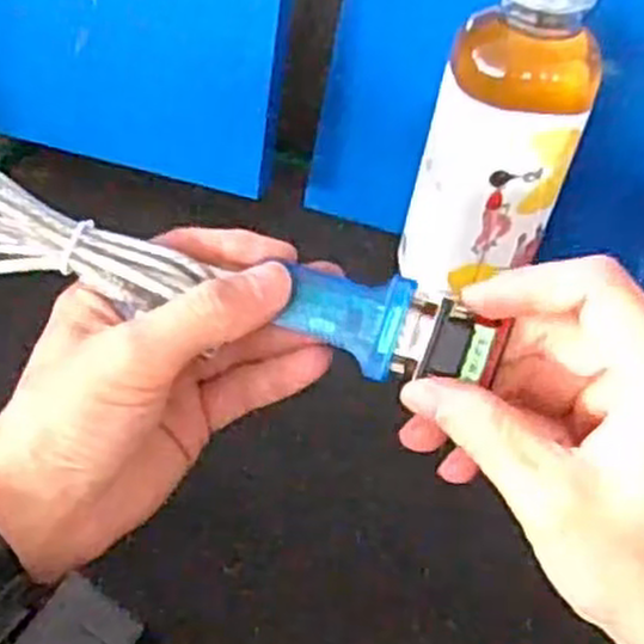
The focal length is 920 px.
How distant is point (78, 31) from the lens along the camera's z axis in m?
0.494

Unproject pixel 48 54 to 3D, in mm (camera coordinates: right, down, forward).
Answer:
(-151, -146, 501)

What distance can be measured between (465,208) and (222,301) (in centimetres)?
18.8

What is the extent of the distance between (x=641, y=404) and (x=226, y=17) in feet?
0.992

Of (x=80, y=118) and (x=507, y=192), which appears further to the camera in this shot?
(x=80, y=118)

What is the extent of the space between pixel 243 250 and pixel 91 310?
0.191ft

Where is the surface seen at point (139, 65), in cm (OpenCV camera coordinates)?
(-10.0, -13.8, 49.9)

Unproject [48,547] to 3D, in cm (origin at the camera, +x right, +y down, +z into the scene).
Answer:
(-8.8, 7.3, 28.5)

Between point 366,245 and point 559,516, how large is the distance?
28.5 centimetres

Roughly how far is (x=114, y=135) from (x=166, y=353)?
264 mm

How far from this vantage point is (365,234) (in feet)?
1.809

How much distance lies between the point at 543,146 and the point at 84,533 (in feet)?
0.881

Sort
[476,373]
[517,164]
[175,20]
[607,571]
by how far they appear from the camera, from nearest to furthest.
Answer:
[607,571]
[476,373]
[517,164]
[175,20]

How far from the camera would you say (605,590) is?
28.3cm

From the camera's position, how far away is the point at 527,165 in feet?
1.436

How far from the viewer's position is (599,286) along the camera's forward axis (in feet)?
0.949

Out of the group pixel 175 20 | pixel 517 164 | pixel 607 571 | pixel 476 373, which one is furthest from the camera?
pixel 175 20

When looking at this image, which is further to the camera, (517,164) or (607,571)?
(517,164)

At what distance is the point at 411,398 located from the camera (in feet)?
1.019

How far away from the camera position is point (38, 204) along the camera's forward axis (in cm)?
31.8

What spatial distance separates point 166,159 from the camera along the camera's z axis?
519mm

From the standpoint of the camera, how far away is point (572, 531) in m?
0.285
